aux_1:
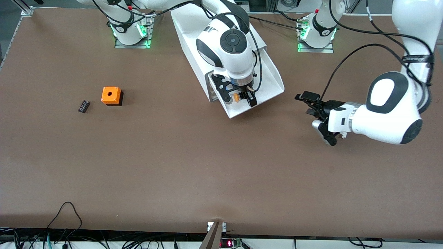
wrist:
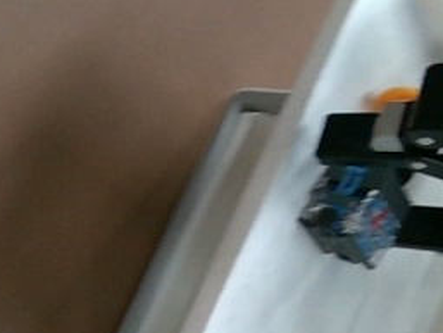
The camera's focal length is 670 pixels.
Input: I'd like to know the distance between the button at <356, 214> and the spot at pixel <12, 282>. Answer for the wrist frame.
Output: From the button at <356, 214> to the spot at pixel <12, 282> it is 24.9 centimetres.
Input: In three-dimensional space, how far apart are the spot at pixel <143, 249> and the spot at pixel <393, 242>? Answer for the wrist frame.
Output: The distance separating the spot at pixel <143, 249> and the spot at pixel <393, 242> is roughly 24.7 centimetres.
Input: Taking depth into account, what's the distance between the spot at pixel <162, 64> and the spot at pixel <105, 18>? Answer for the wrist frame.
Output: The distance of the spot at pixel <162, 64> from the spot at pixel <105, 18> is about 6.5 centimetres.
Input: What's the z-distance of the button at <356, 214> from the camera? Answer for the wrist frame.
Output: The range from the camera to the button at <356, 214> is 31.6 centimetres.
